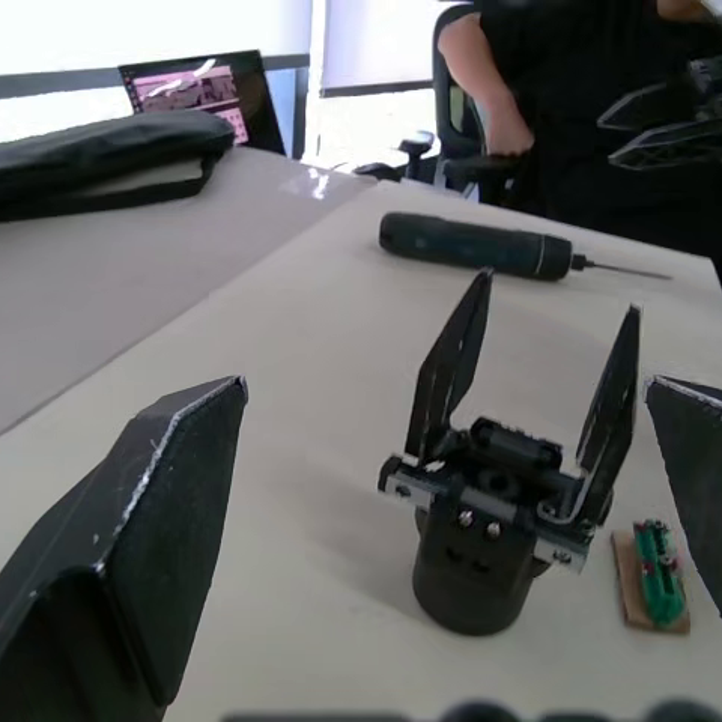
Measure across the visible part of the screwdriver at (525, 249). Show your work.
Real size ≈ 4.0 cm
Endpoints: (521, 275), (528, 232)
Size in the image = √((528 - 521)² + (275 - 232)²) = 44 px
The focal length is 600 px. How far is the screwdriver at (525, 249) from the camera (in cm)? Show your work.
Distance = focal length × real size / size in the image = 600 × 4.0 / 44 = 54.5 cm
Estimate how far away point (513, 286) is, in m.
0.520
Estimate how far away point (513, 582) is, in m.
0.203
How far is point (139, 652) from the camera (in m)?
0.064
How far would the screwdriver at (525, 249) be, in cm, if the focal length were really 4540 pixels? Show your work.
Distance = focal length × real size / size in the image = 4540 × 4.0 / 44 = 412.7 cm
